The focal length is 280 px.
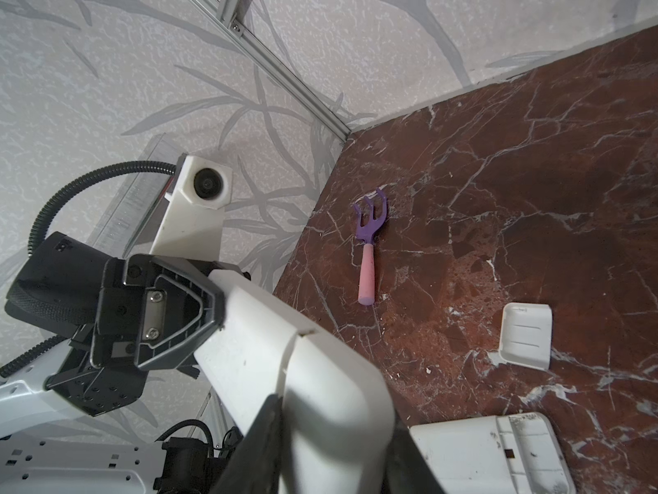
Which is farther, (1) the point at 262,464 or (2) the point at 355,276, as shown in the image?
(2) the point at 355,276

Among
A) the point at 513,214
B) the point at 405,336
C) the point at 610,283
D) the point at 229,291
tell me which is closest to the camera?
the point at 229,291

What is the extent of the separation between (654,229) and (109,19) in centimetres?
90.2

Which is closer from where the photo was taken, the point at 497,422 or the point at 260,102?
the point at 497,422

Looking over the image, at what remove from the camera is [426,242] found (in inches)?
16.16

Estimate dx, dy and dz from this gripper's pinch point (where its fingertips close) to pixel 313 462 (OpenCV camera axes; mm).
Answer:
(-2, 8, -13)

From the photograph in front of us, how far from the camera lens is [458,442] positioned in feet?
0.849

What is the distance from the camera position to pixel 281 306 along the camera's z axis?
122mm

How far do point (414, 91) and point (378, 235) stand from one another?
1.047ft

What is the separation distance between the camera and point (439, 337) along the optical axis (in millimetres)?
335

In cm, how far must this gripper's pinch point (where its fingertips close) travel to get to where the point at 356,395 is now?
2.4

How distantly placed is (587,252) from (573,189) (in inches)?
2.72

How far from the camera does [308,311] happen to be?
56.8 cm

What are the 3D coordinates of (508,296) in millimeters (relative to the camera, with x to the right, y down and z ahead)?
(189, 49, 297)

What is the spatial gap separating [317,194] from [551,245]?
0.640 m

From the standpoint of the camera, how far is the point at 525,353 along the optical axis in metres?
0.261

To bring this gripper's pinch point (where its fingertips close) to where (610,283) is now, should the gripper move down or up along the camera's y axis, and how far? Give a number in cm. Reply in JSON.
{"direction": "up", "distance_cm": 2.2}

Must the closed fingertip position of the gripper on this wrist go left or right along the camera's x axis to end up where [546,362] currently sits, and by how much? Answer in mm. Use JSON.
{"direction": "right", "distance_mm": 195}

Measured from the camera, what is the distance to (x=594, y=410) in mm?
216

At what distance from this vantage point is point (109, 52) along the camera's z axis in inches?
22.59

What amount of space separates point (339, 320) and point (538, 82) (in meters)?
0.434

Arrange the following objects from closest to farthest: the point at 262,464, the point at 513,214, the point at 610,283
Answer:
the point at 262,464
the point at 610,283
the point at 513,214

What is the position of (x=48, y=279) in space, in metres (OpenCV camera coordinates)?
(-0.207, 0.022, 0.201)

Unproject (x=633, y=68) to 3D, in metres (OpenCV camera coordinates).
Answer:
(0.321, -0.177, 0.301)

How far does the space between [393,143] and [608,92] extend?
335 millimetres

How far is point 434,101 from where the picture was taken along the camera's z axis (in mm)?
552

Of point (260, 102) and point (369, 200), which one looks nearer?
point (369, 200)
